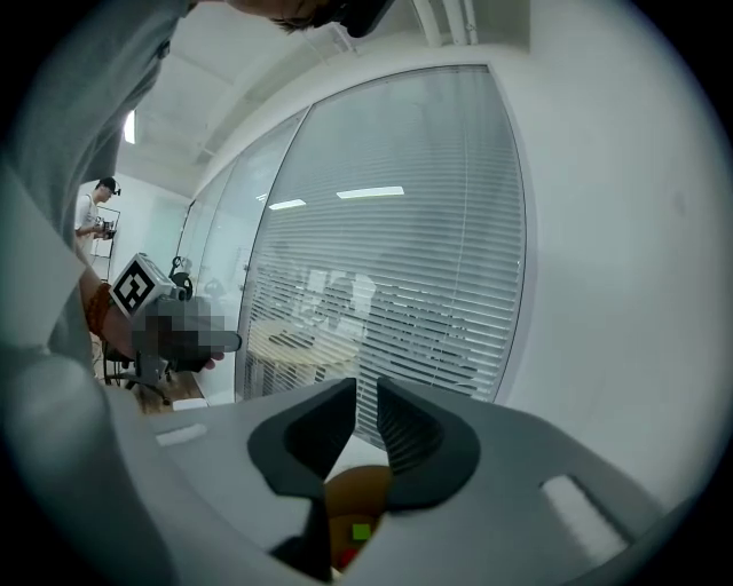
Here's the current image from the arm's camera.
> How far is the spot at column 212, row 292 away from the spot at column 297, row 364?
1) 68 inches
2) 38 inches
2
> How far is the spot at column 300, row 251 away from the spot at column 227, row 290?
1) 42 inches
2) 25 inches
2
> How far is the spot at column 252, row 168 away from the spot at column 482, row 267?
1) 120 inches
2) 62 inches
2
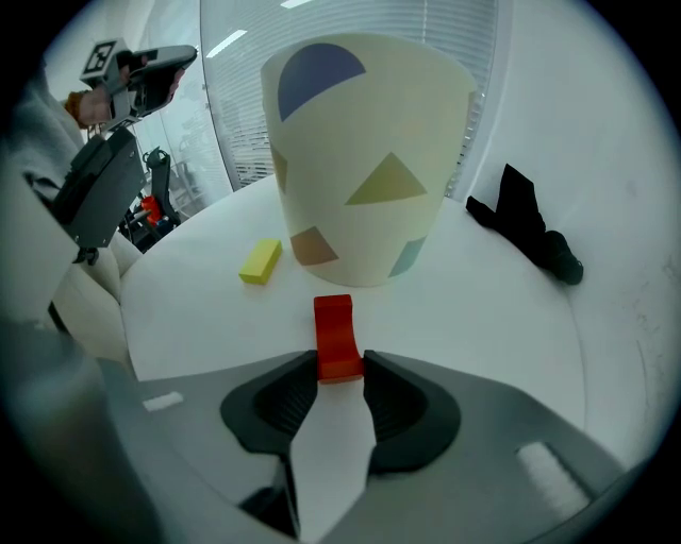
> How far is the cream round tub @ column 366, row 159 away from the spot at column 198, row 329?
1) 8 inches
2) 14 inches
1
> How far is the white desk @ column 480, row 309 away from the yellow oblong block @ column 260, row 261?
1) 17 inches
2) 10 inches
2
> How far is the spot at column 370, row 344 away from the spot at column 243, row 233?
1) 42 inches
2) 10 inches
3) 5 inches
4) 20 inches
2
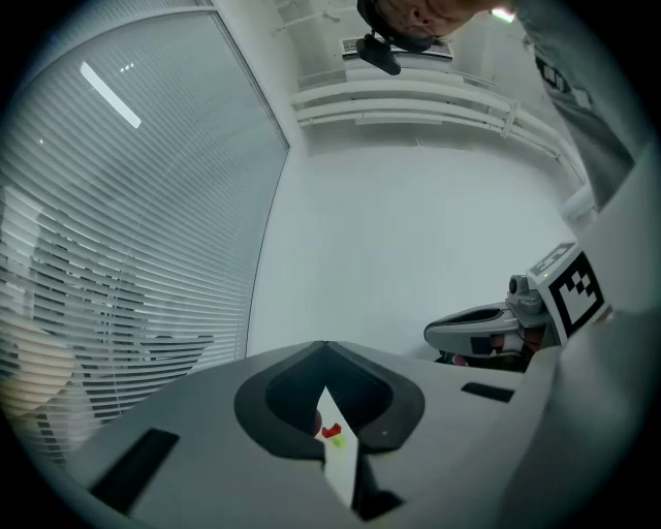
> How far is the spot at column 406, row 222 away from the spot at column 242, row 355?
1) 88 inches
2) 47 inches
2
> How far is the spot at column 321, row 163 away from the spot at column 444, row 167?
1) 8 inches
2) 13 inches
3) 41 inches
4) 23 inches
3
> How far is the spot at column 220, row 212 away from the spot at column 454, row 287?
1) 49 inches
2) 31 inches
1
